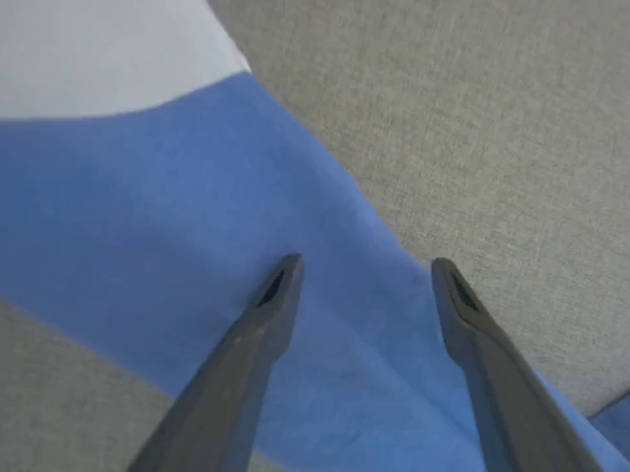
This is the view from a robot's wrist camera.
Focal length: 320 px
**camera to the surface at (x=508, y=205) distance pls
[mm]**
118

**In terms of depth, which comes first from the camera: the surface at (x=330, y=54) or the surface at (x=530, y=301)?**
surface at (x=330, y=54)

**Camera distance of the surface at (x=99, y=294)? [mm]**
102

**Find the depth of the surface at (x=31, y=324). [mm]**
99

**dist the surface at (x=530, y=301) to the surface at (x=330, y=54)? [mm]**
121

